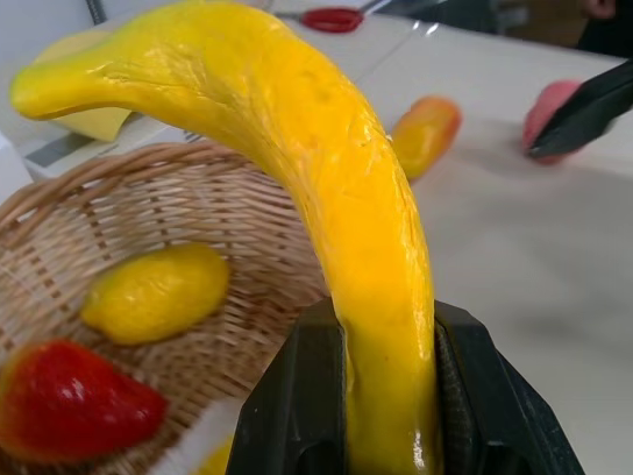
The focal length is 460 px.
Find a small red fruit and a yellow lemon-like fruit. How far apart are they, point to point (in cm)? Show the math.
Small red fruit: pixel (62, 401), depth ≈ 19.6 cm
Yellow lemon-like fruit: pixel (156, 291), depth ≈ 24.2 cm
Offset in the image plane ≈ 5.2 cm
Depth offset = 24.2 - 19.6 = 4.6 cm
Straight-line distance = sqrt(offset in the image plane^2 + depth offset^2) = sqrt(5.2^2 + 4.6^2) = 6.9 cm
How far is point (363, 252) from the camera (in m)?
0.079
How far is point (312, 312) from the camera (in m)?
0.084
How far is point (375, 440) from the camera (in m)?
0.071
